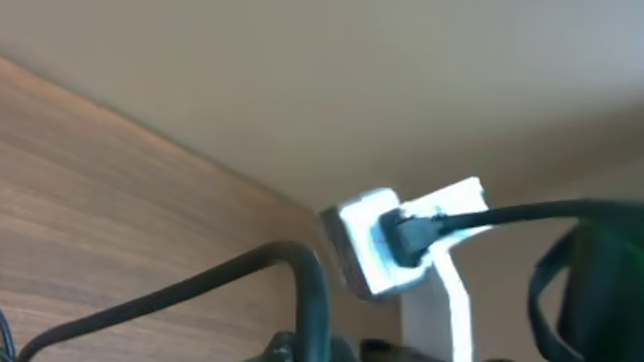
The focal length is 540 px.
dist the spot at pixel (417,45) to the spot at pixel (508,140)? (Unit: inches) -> 11.9in
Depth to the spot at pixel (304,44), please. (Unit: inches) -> 22.8in
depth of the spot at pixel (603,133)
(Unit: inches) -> 34.6in
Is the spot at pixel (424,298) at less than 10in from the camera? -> yes
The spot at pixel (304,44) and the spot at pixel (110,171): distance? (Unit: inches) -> 9.8in
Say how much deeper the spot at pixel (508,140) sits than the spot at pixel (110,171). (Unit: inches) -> 10.6in
